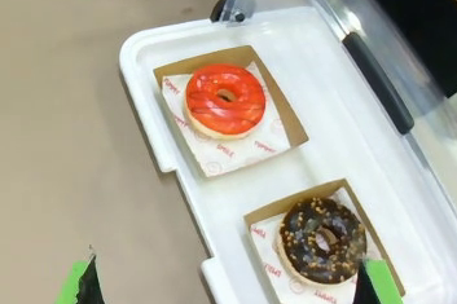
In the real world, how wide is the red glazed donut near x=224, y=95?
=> 0.087 m
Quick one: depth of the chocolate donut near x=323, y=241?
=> 0.450 m
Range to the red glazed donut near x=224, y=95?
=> 0.510 m
